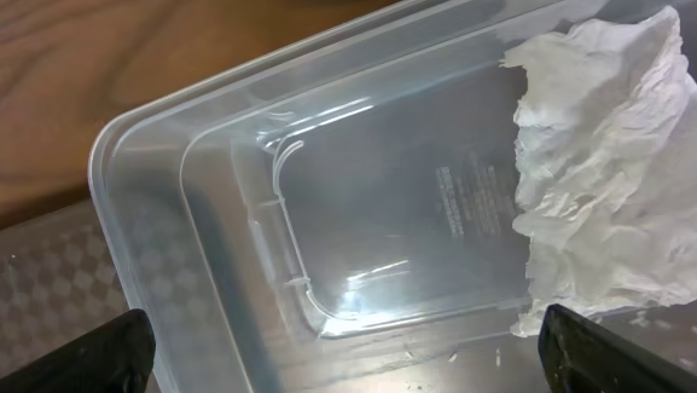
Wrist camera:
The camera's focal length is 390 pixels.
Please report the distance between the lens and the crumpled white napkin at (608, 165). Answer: Its depth is about 6 inches.
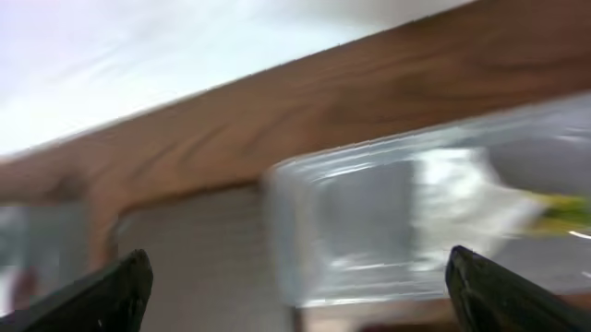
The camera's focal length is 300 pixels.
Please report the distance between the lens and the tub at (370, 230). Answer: Its depth is about 14 inches.
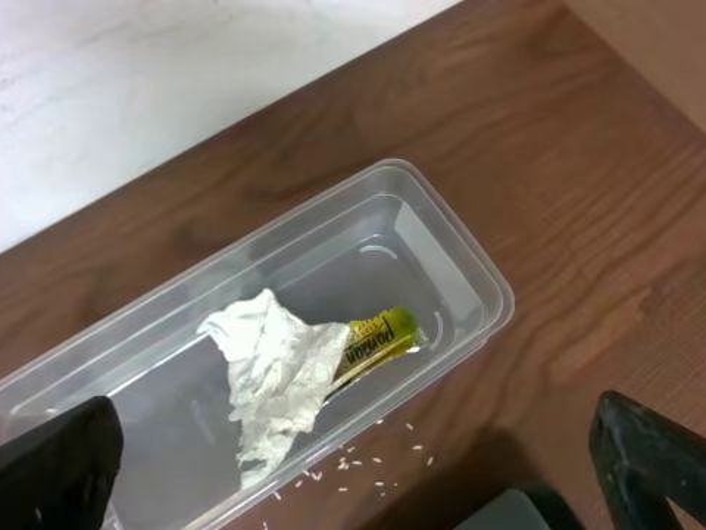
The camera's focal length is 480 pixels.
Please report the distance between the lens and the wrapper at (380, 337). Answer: Its depth is about 14 inches.
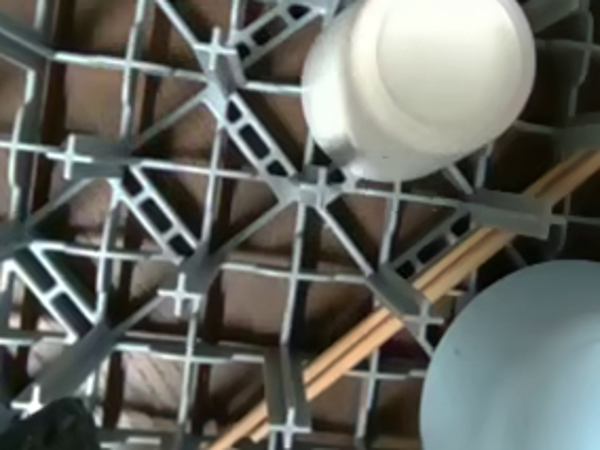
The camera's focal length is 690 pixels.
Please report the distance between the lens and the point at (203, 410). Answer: Its depth is about 12 inches.
